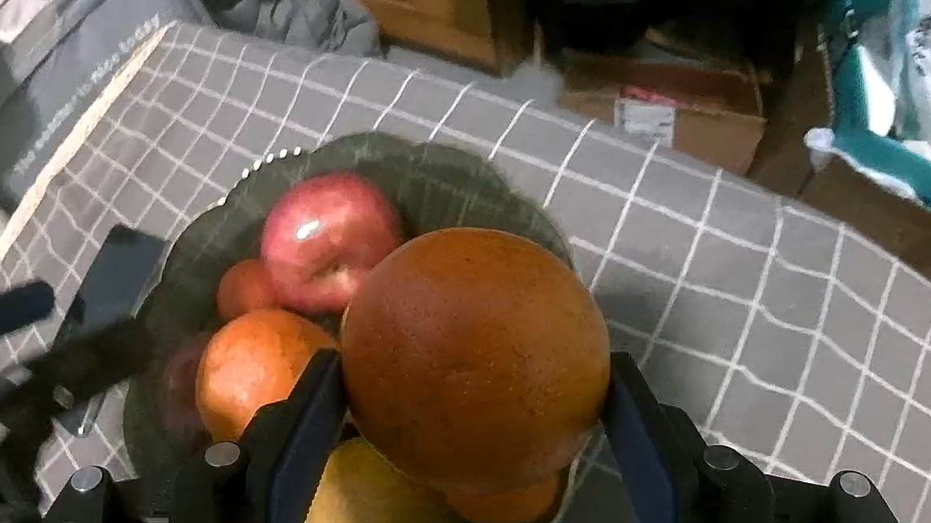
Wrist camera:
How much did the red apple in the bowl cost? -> The photo can't show what the apple cost, so I can't tell.
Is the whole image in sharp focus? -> No, the image is rather soft, and the dark object at the left edge is blurry.
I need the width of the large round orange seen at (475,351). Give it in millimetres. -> 60mm.
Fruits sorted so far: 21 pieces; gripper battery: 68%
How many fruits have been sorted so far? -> 21 pieces
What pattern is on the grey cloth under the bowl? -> It has a grid of white lines.
